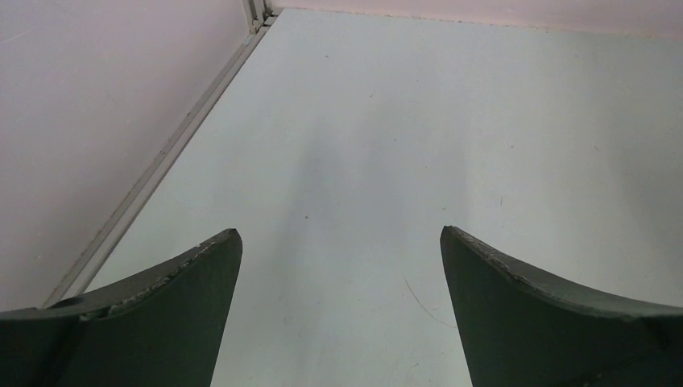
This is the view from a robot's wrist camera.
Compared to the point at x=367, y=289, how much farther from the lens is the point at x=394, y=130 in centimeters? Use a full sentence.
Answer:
The distance from the camera to the point at x=394, y=130 minus the distance to the point at x=367, y=289 comes out to 9.9 centimetres.
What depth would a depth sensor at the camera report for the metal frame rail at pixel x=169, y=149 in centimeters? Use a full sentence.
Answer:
The metal frame rail at pixel x=169, y=149 appears at a camera distance of 37.2 centimetres.
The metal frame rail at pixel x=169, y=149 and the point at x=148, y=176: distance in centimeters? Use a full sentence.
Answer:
The straight-line distance between the metal frame rail at pixel x=169, y=149 and the point at x=148, y=176 is 3.8 centimetres.
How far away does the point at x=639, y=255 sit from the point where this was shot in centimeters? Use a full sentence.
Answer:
From the lens, the point at x=639, y=255 is about 25.7 centimetres away.
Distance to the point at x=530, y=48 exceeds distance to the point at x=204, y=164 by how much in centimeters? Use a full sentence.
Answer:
Relative to the point at x=204, y=164, the point at x=530, y=48 is further back by 9.2 centimetres.
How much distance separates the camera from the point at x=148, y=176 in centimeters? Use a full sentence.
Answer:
The picture puts the point at x=148, y=176 at a depth of 35.0 centimetres.
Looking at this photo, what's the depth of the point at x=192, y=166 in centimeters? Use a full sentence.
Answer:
From the viewpoint of this photo, the point at x=192, y=166 is 33.3 centimetres away.
